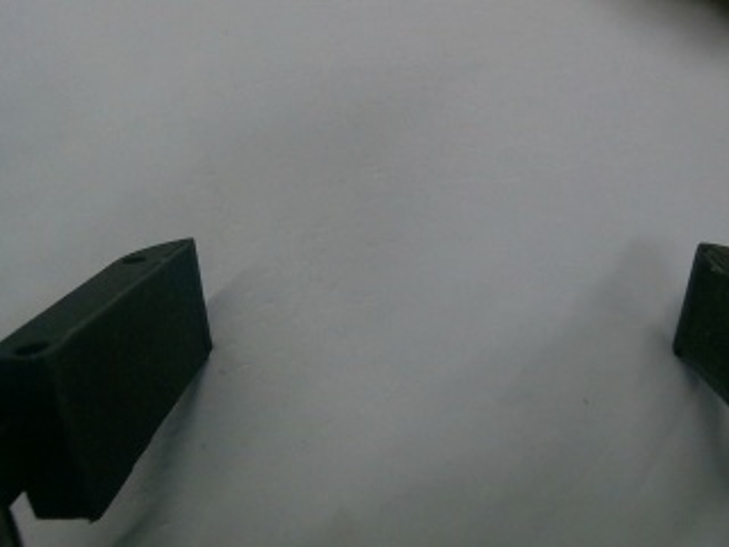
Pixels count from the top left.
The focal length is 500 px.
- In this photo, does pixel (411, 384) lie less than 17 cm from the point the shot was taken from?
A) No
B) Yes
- B) Yes
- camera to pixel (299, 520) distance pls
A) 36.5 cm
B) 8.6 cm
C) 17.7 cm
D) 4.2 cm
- B) 8.6 cm
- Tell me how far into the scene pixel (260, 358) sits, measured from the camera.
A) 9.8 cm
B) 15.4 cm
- A) 9.8 cm
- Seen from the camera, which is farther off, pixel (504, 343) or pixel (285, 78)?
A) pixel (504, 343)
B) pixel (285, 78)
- B) pixel (285, 78)
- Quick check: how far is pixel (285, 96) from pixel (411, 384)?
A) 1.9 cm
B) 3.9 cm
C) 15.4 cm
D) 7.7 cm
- D) 7.7 cm
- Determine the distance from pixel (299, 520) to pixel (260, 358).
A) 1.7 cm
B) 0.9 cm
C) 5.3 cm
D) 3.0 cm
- D) 3.0 cm
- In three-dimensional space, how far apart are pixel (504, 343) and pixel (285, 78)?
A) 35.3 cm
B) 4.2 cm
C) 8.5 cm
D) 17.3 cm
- C) 8.5 cm
